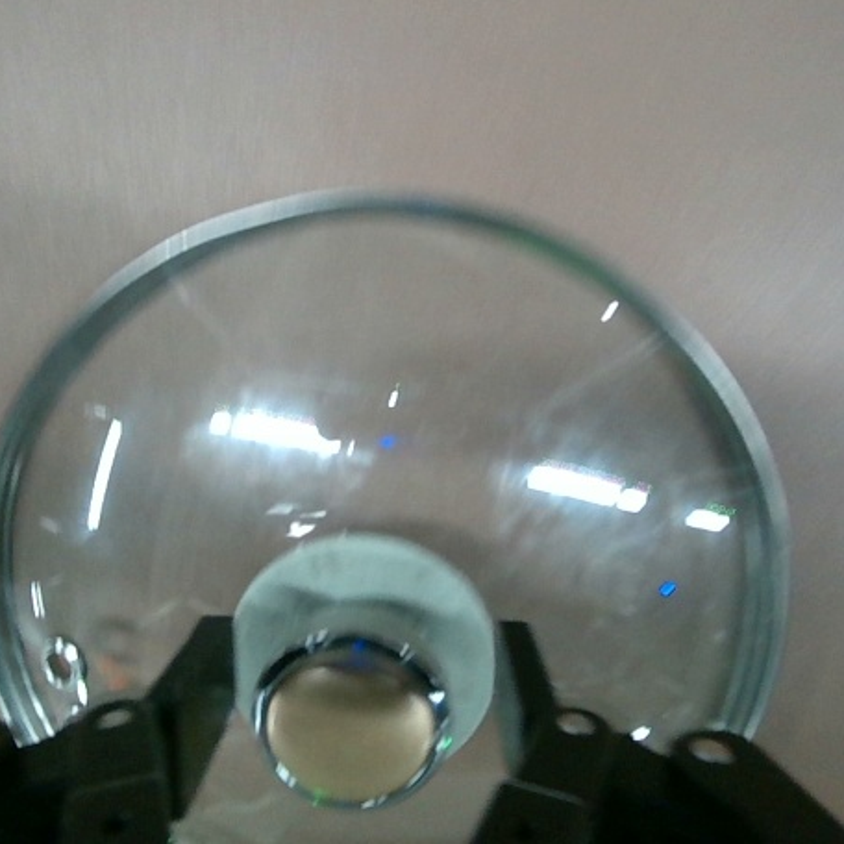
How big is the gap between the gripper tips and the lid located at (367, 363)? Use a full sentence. The lid located at (367, 363) sits 87 millimetres from the gripper's fingertips.
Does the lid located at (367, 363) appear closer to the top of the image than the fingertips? Yes.
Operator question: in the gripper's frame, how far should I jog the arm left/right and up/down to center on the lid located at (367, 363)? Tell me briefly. Move 2 millimetres to the left and 71 millimetres up.
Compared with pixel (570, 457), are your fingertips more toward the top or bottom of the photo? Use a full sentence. The fingertips are nearer the bottom of the photo than pixel (570, 457).
